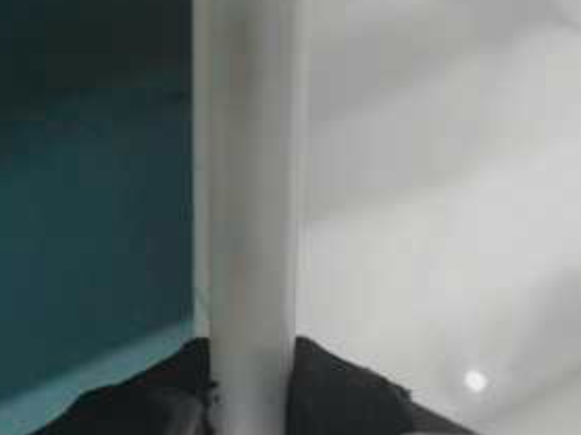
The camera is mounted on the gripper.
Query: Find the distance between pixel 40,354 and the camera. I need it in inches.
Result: 8.5in
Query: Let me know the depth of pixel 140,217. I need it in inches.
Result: 8.7in
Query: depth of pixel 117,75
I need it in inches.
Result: 8.2in
